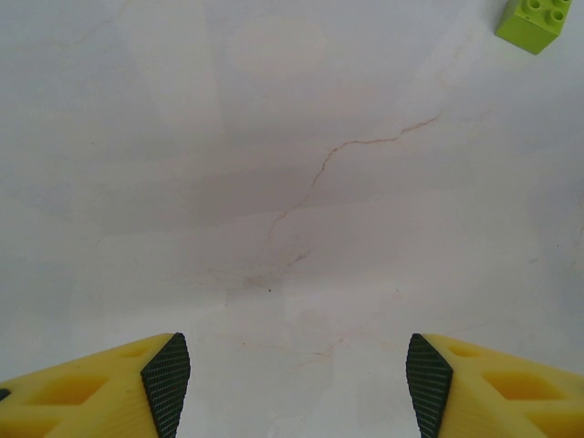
sensor-to-loose lime green block at pixel <534, 22> distance (metres) = 0.219
camera depth of the point at <537, 261> (metres) = 0.205
real distance the point at <260, 67> to the loose lime green block at pixel <534, 22> (metres) = 0.171
farther object (the point at <78, 284> | the point at <260, 67>) = point at <260, 67>
the point at <421, 330> to the point at <320, 74> dist (metres) = 0.158
distance the point at <537, 261> to the point at <510, 47> (metres) = 0.142
